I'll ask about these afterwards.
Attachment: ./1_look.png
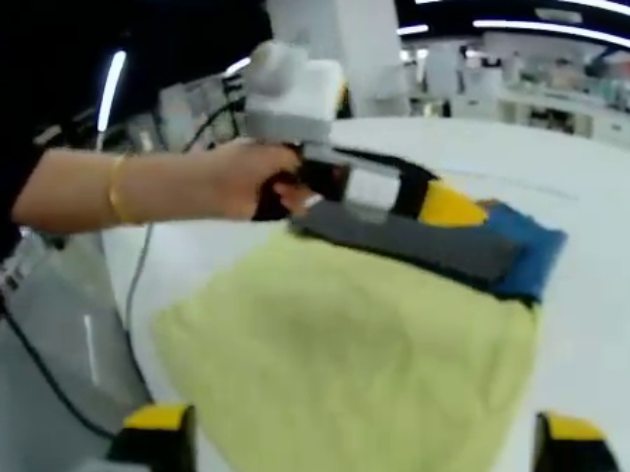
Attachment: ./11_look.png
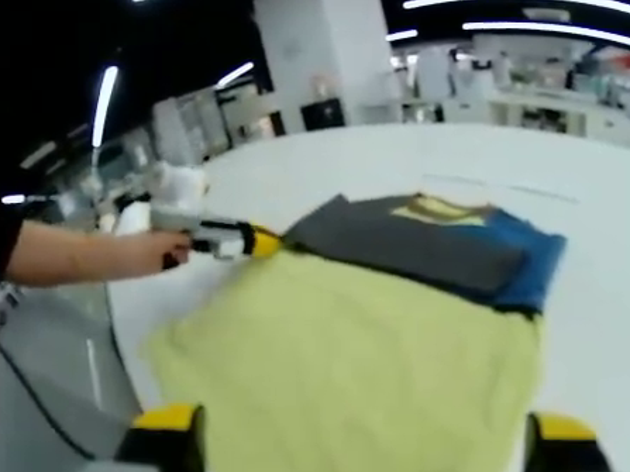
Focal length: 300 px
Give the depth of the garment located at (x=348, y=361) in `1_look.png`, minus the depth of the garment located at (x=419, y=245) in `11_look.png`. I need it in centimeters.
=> -11.4 centimetres
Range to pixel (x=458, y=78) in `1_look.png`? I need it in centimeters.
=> roughly 203.0 centimetres
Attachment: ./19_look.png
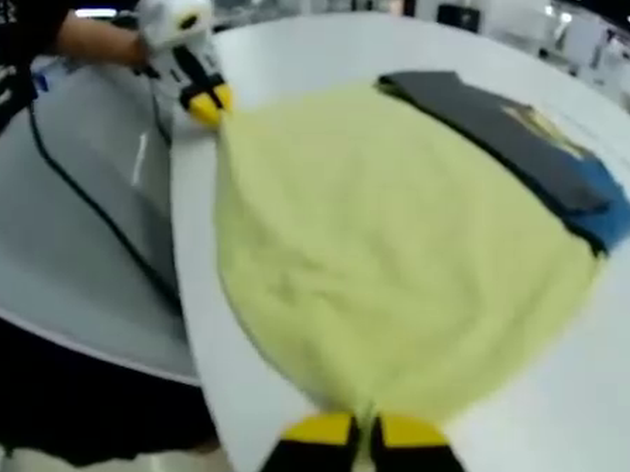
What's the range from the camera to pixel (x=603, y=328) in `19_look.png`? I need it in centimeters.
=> roughly 11.3 centimetres
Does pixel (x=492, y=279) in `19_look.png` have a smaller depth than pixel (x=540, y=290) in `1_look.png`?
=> yes
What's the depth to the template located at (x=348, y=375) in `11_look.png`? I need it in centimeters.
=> roughly 20.8 centimetres
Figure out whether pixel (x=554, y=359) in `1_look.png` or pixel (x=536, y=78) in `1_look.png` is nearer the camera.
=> pixel (x=554, y=359) in `1_look.png`
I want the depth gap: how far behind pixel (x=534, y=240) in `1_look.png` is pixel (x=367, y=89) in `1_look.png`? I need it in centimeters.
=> roughly 246.8 centimetres
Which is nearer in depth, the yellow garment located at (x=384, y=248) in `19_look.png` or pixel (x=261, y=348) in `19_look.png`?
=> pixel (x=261, y=348) in `19_look.png`
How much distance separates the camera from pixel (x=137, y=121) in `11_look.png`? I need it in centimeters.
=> roughly 471.2 centimetres
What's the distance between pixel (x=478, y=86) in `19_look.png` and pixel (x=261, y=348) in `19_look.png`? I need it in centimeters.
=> roughly 48.9 centimetres
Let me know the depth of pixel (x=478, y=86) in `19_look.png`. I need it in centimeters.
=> roughly 39.0 centimetres
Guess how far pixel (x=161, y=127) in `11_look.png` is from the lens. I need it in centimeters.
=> roughly 505.1 centimetres
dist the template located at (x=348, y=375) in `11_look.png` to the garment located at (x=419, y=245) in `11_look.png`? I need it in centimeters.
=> roughly 18.1 centimetres
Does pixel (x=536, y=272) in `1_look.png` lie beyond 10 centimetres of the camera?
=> yes
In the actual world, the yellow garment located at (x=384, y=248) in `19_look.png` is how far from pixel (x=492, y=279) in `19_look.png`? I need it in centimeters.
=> roughly 6.7 centimetres
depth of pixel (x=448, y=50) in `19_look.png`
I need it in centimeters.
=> roughly 60.6 centimetres
